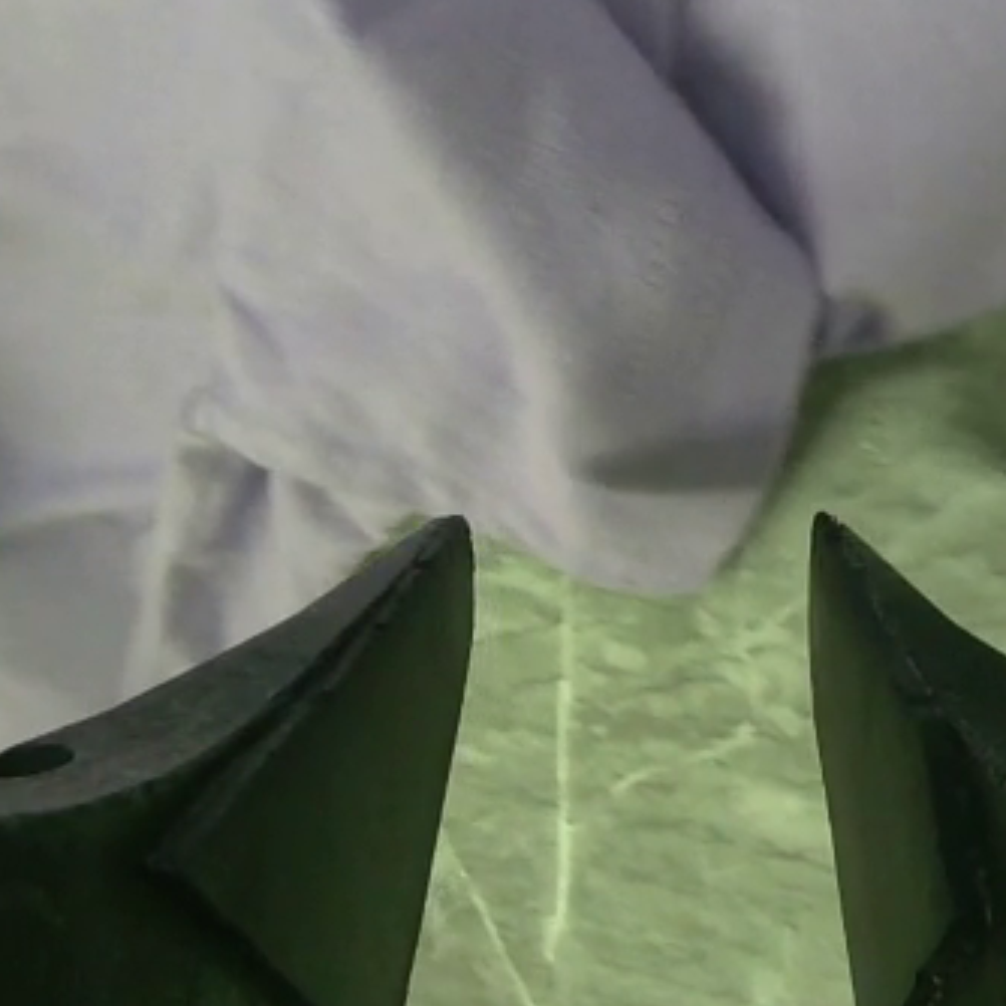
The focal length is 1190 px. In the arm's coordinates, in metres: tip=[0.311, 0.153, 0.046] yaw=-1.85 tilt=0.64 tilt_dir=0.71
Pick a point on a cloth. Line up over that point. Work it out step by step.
Cloth: at (275, 121)
Spot straight below the gripper: (728, 462)
Error right in the image ≈ -0.068 m
Error up in the image ≈ 0.041 m
Image right, in the arm's axes = (cos(yaw), sin(yaw)) = (cos(-1.85), sin(-1.85)) = (-0.276, -0.961)
Image up, in the arm's axes = (-sin(yaw), cos(yaw)) = (0.961, -0.276)
Move = error right × image right + error up × image up = -0.068 × (-0.276, -0.961) + 0.041 × (0.961, -0.276) = (0.058, 0.054) m
New position = tip + move = (0.311, 0.153) + (0.058, 0.054) = (0.369, 0.207) m
Distance to move = √(0.058² + 0.054²) = 0.079 m
Lined up before the move (within 0.02 m)? 0.079 ≥ 0.02, so no
